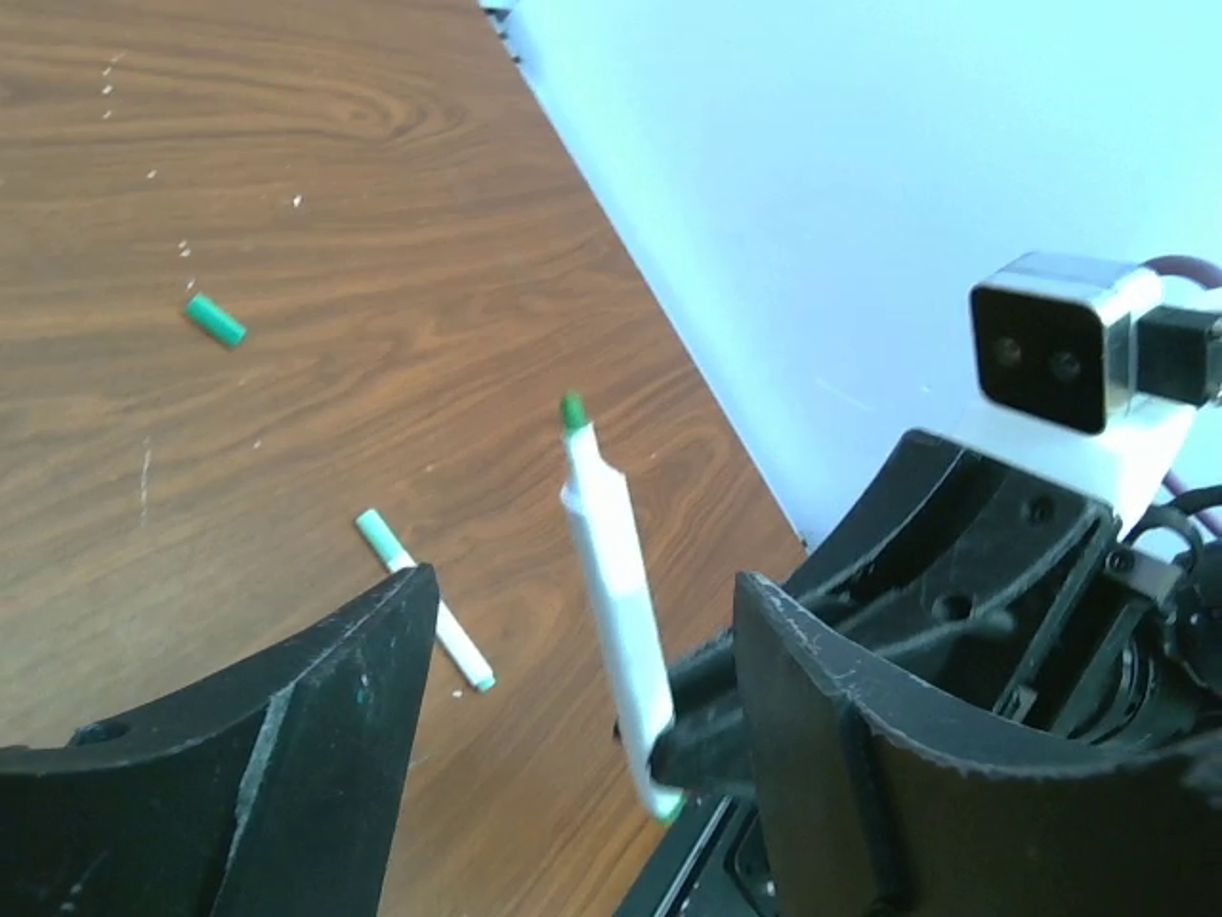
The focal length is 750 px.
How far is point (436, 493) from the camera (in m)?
0.47
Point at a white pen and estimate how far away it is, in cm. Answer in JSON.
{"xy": [596, 497], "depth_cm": 14.1}
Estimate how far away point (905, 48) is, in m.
0.64
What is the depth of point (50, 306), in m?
0.35
